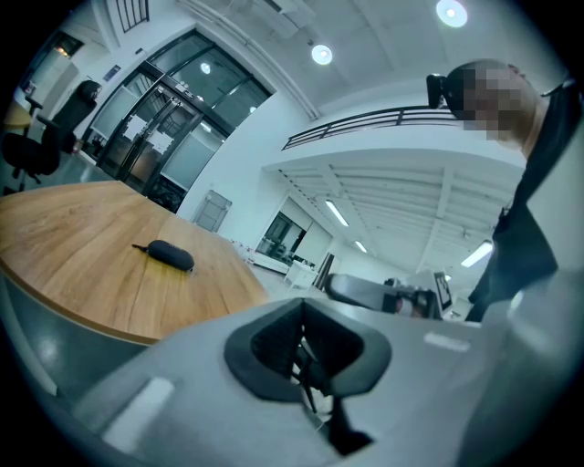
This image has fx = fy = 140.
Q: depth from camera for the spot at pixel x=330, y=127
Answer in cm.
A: I'd estimate 240 cm.
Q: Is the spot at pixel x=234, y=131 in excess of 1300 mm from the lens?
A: yes
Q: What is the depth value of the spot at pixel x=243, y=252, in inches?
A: The depth is 139 in.
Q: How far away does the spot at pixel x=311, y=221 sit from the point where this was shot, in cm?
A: Somewhere near 517 cm.
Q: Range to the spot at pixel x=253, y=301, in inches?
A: The camera is 18 in from the spot at pixel x=253, y=301.
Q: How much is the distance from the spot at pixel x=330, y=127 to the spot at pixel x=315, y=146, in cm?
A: 83 cm or so.
